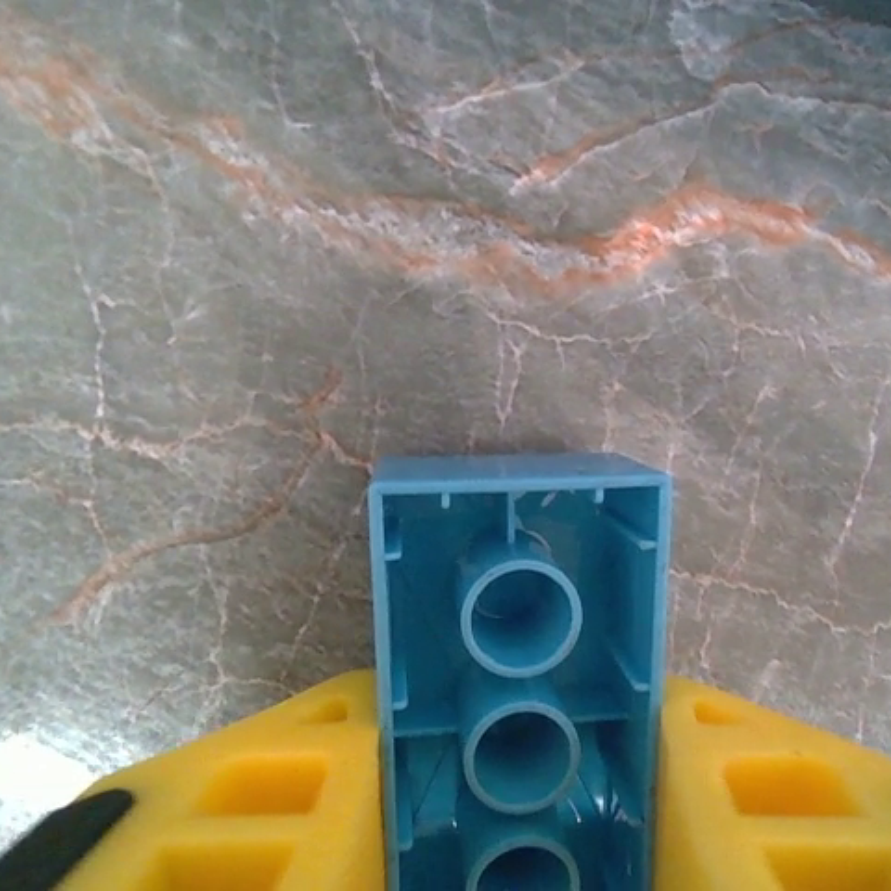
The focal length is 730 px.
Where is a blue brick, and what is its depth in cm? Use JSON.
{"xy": [520, 565], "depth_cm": 7.9}
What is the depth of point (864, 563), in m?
0.112
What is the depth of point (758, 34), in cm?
10.0
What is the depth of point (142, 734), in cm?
9.4
